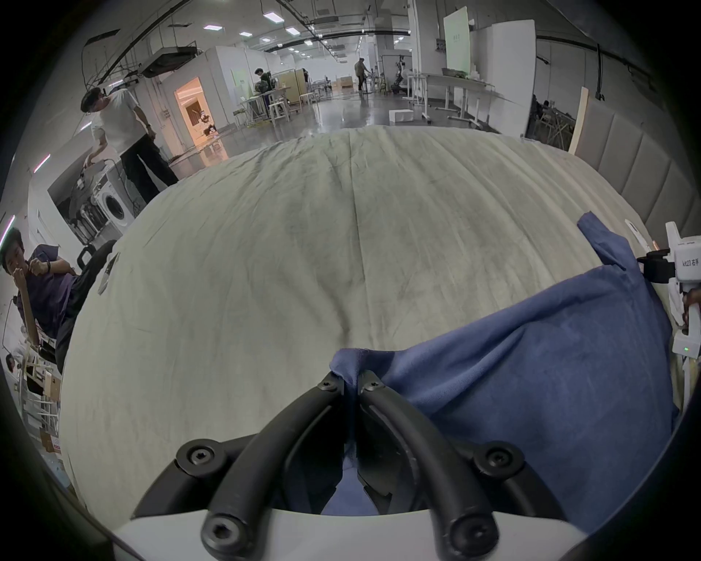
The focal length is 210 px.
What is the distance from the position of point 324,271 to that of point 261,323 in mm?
79

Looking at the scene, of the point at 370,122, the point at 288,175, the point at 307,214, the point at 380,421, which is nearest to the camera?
the point at 380,421

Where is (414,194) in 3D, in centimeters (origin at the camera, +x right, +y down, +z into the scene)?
(8.9, -12.3, 26.8)

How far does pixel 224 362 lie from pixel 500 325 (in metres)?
0.24

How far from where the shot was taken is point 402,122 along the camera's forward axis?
2.16m

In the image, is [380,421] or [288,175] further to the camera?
[288,175]

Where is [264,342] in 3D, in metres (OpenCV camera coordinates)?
(-0.075, 0.054, 0.167)

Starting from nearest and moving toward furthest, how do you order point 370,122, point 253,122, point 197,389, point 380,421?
point 380,421
point 197,389
point 370,122
point 253,122

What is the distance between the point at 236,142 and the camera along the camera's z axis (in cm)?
315.4

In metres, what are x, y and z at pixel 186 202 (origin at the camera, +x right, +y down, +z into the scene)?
(-0.422, -0.203, 0.402)

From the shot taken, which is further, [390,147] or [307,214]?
[390,147]

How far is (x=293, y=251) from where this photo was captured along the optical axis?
0.23 metres

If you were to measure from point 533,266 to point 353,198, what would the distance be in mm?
248

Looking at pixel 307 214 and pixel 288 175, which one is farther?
pixel 288 175

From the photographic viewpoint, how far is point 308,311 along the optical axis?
18.0 cm

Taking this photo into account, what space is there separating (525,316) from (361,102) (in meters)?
5.29

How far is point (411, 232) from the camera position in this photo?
0.22m

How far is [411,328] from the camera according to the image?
0.16 m

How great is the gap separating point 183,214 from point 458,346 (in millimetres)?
551

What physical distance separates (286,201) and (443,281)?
0.819 ft

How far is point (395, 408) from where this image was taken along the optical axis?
0.226 ft

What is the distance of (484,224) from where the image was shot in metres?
0.22

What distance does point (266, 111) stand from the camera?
12.646 feet
